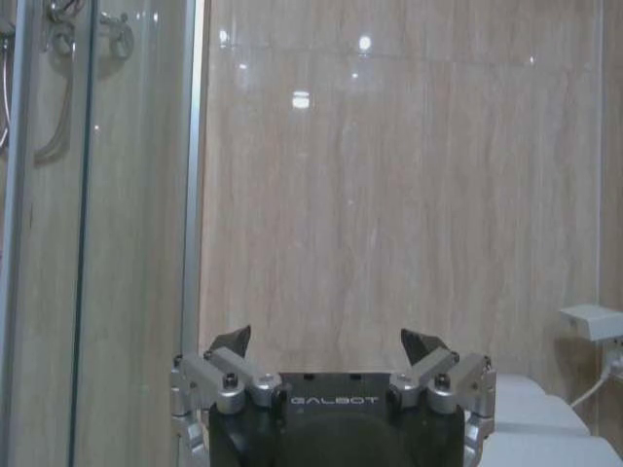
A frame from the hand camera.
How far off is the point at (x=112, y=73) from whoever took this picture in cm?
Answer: 48.1 centimetres
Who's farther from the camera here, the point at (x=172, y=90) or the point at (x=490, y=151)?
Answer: the point at (x=490, y=151)
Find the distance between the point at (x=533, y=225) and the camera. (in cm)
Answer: 82.7 centimetres
